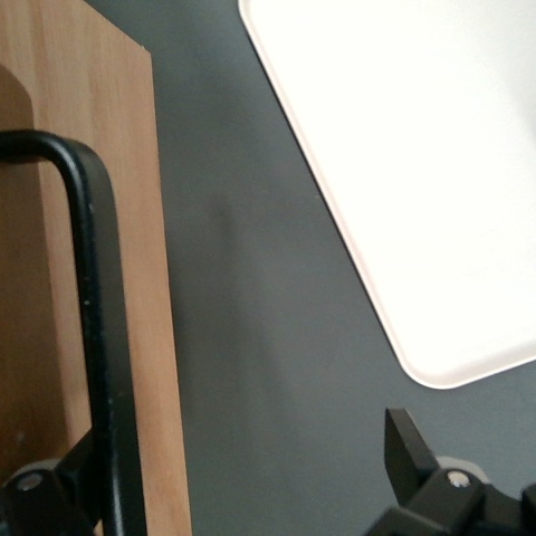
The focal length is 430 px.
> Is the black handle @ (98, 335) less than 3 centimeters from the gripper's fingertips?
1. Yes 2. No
2
